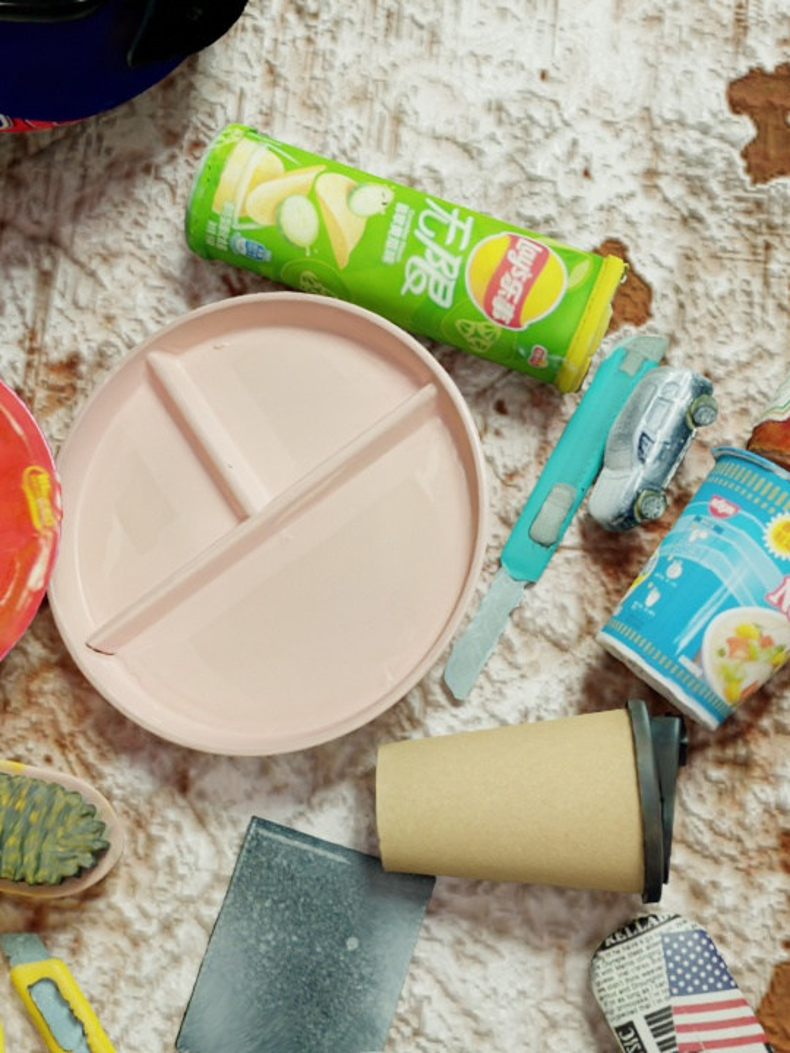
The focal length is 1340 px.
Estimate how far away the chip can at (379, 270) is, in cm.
68.3
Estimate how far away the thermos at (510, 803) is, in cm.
62.7
